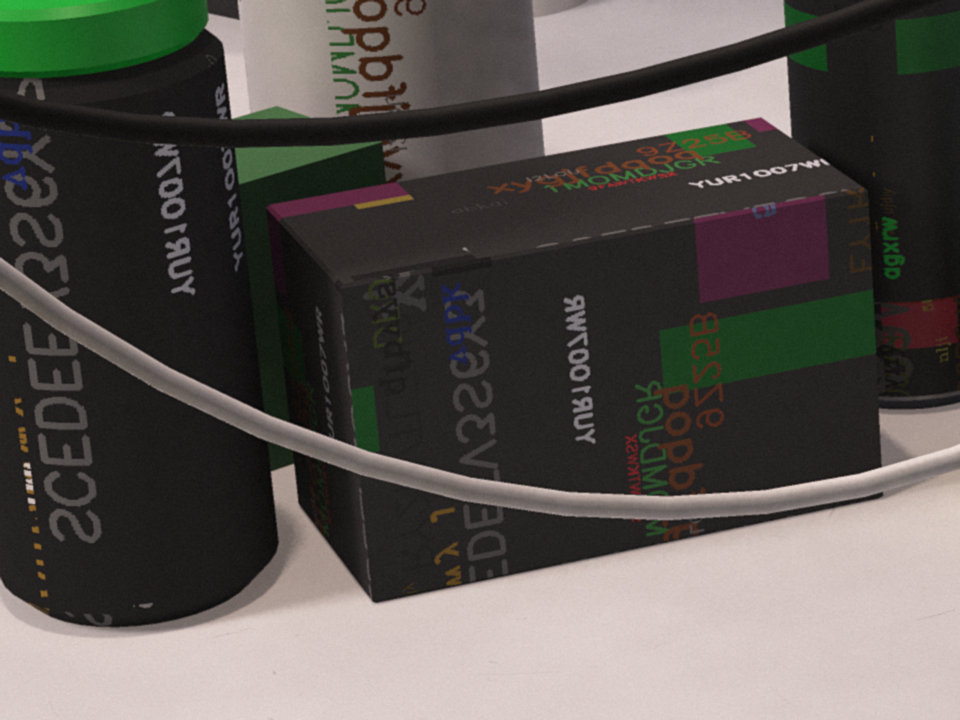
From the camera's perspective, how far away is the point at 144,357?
1.921 ft

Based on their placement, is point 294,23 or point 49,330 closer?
point 49,330

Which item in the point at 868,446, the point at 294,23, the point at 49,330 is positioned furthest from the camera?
the point at 294,23

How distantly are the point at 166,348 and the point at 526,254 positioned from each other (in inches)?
3.21

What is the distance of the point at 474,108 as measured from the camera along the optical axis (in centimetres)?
57.7

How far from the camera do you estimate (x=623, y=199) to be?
87.0cm

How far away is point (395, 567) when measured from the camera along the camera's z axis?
0.86 meters

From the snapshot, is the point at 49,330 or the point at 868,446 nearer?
the point at 49,330

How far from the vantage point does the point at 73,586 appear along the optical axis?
0.85 metres

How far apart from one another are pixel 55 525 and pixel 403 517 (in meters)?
0.08

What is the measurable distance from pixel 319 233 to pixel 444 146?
0.12 meters

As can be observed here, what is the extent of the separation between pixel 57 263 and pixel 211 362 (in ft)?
0.14

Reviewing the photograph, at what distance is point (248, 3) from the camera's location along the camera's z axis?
981 mm

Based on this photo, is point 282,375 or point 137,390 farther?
point 282,375

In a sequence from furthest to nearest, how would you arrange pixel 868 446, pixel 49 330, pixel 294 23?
pixel 294 23
pixel 868 446
pixel 49 330

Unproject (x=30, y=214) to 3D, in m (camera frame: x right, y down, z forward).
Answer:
(-0.096, -0.031, 0.820)

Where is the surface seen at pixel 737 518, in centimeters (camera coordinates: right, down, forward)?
(5.9, 3.6, 88.0)

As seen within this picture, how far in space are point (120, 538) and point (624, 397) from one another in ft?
0.38

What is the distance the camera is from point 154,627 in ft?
2.81

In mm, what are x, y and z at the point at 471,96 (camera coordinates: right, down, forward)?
(-2, -67, 974)

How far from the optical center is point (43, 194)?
2.681 feet

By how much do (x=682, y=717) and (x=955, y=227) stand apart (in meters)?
0.18

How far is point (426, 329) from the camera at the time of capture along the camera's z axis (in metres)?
0.84
